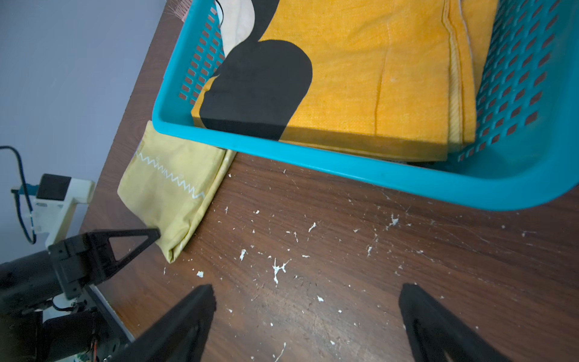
The distance from the camera to point 504,130 is 12.5 cm.
Measured from the camera, point 226,169 is 31.7 cm away.
The estimated depth of point 314,304 from the camera is 22.0 cm.
Compared with point 424,302, point 360,183 is farther from the lens by 15.2 cm.
The z-distance from the camera to point 466,328 is 6.4 cm.
